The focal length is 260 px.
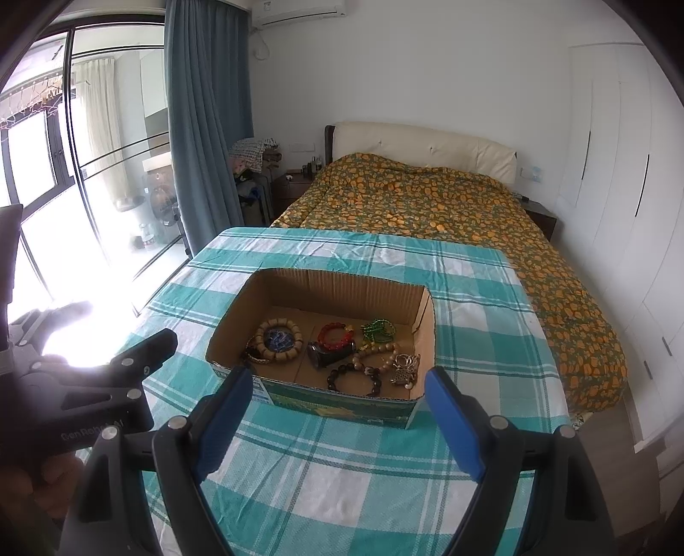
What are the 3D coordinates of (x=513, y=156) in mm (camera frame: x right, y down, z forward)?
(1554, -1226, 1681)

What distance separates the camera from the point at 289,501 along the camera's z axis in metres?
0.24

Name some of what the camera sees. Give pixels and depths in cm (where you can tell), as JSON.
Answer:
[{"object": "tan bead bracelet", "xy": [376, 357]}, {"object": "metal pendant", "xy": [405, 368], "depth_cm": 36.6}, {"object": "red bracelet", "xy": [338, 336]}, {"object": "dark bead bracelet", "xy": [354, 379]}, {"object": "wooden bead bracelet", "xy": [280, 340]}, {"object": "open cardboard box", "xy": [423, 317], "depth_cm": 39.7}]

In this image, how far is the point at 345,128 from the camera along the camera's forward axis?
1960 millimetres

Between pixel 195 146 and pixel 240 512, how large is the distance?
6.225 feet

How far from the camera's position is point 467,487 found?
233 millimetres

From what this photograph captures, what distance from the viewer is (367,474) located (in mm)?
266

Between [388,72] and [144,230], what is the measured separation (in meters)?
2.91

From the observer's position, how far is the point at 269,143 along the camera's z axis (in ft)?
7.01

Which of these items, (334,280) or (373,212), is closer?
(334,280)

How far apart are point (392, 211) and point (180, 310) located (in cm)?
139.6

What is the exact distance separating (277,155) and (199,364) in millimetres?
2370

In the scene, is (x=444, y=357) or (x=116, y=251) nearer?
(x=444, y=357)

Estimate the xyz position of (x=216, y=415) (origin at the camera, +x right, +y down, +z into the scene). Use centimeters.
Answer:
(-4.4, 4.4, 8.2)

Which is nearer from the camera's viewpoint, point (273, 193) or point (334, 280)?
point (334, 280)

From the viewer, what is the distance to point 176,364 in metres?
0.39

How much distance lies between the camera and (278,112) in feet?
6.71

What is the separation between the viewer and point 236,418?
9.6cm
